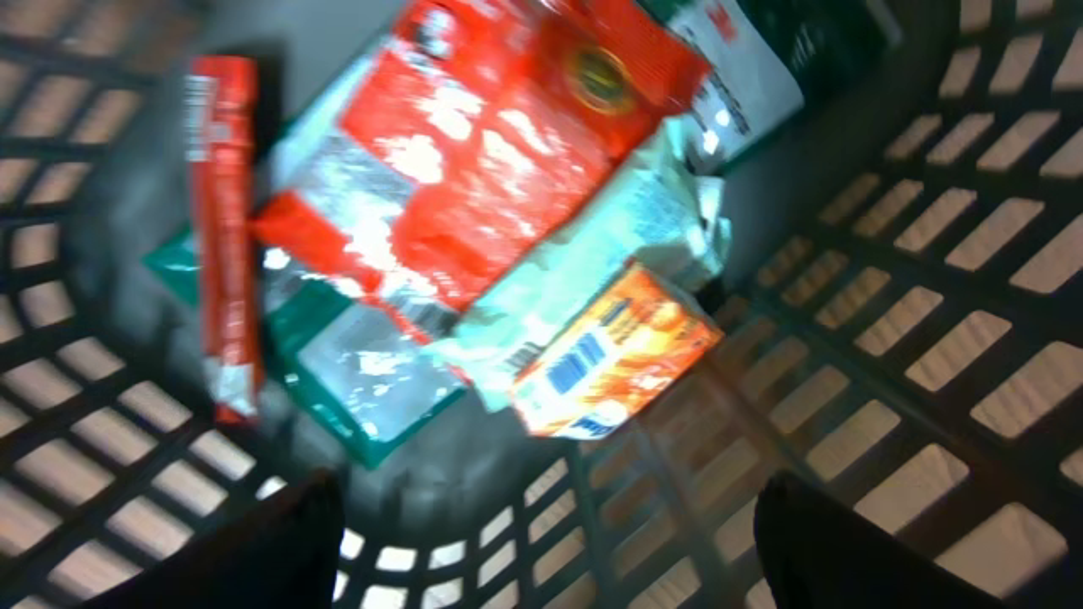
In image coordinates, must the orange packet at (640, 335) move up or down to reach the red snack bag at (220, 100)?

up

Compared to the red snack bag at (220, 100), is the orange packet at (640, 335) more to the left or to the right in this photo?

right

